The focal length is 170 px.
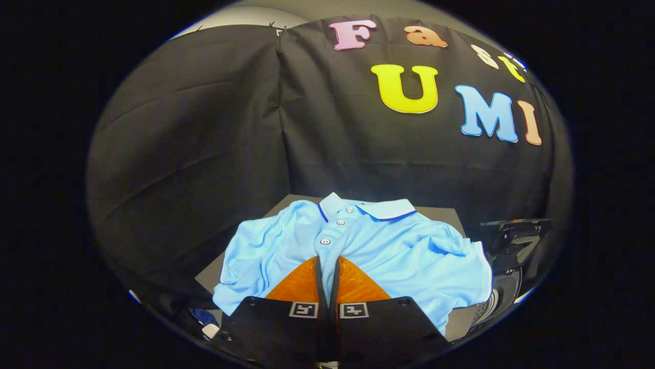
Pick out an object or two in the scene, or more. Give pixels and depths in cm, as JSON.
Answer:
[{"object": "blue shirt", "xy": [399, 246], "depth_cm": 19.9}, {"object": "dark table", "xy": [440, 211], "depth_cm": 28.2}]

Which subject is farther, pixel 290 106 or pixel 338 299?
pixel 290 106

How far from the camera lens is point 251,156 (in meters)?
0.668

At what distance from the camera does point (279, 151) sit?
750 mm

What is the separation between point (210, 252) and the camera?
614mm

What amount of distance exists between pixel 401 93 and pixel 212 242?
3.922ft

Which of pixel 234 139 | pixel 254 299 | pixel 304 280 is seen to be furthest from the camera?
pixel 234 139

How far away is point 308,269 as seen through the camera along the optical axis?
11.6 centimetres

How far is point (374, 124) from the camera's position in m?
0.692

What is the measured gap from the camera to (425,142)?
0.656 metres

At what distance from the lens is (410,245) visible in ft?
0.657

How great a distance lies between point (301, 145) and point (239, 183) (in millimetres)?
354

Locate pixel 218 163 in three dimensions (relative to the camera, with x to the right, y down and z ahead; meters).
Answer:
(-0.469, -0.134, 0.569)

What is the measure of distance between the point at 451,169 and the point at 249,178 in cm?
94.4

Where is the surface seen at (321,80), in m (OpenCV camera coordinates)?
(-0.053, -0.602, 0.627)

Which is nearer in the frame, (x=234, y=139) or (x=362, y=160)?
(x=234, y=139)

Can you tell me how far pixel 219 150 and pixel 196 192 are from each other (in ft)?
0.719

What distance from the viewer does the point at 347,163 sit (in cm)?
79.6
